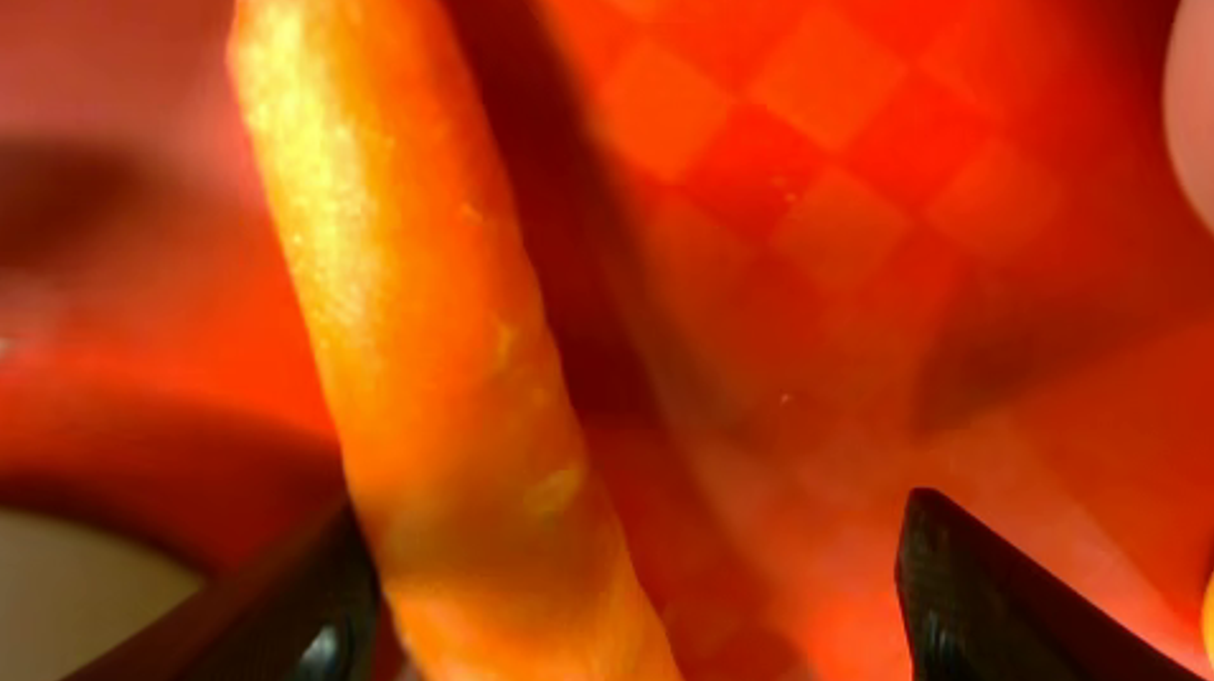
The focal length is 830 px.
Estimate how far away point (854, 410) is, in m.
0.102
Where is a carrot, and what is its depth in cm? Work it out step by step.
Pixel: (524, 613)
Endpoints: (318, 371), (538, 294)
Size in the image = sqrt((538 - 318)^2 + (371 - 294)^2) = 233 px
Real size: about 2.2 cm
Depth = focal length * real size / size in the image = 830 * 2.2 / 233 = 7.8 cm
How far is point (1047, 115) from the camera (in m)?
0.085
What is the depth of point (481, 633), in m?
0.083
